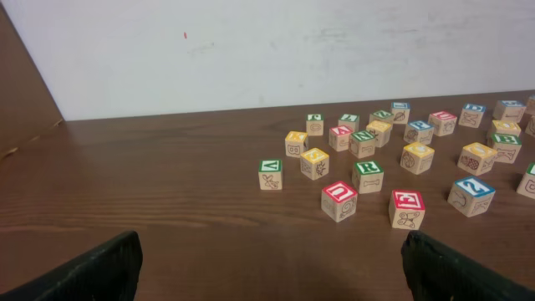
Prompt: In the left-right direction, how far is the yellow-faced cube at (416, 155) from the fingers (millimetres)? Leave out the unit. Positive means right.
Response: 197

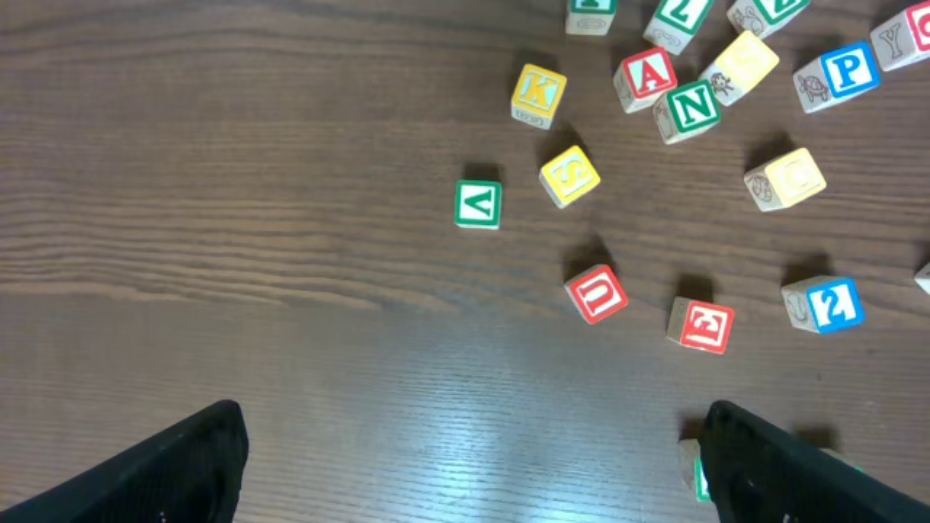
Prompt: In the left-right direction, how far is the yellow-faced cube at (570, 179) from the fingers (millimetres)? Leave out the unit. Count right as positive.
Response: 68

